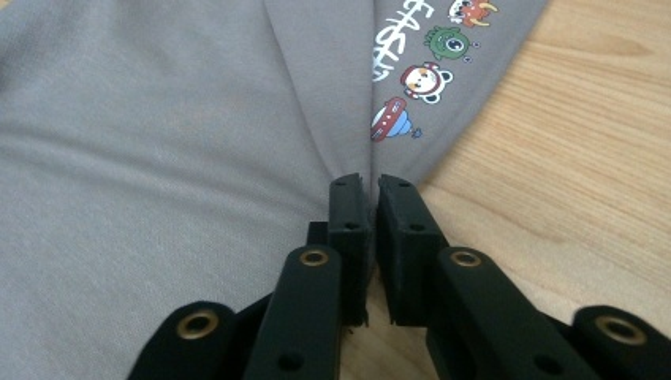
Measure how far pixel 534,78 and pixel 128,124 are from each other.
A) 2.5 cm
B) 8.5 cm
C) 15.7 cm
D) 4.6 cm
C)
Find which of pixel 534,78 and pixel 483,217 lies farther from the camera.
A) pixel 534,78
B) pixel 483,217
A)
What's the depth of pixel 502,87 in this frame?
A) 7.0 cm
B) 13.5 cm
B)
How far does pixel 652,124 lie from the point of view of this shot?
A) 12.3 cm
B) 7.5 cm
A)
